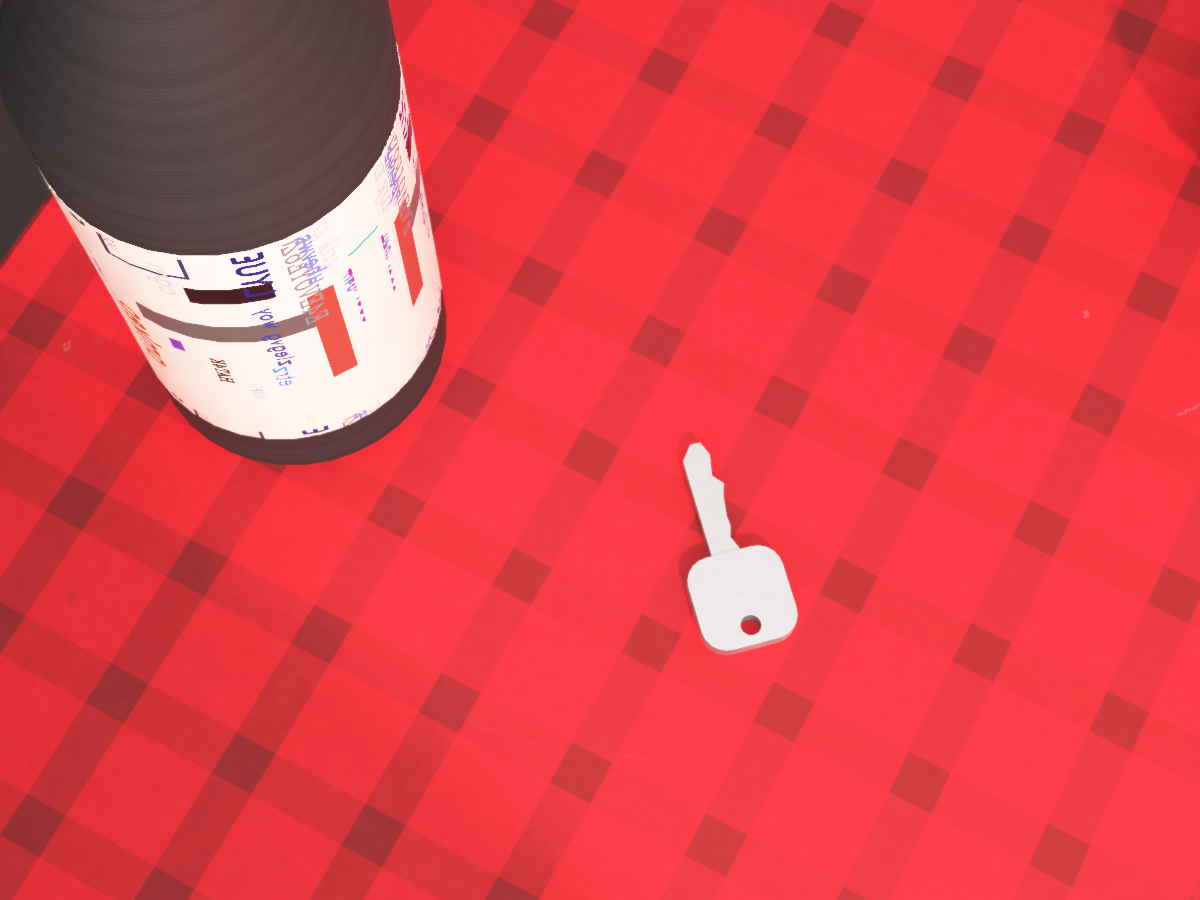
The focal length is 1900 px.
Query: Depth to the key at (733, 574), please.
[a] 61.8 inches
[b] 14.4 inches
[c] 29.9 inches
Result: b
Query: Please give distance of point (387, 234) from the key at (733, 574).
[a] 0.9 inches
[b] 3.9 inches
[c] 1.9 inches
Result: b
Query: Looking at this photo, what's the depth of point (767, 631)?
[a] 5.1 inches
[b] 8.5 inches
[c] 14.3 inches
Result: c
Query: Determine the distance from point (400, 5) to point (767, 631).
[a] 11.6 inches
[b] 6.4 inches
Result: b
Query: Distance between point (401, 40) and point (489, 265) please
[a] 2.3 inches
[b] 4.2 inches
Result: a
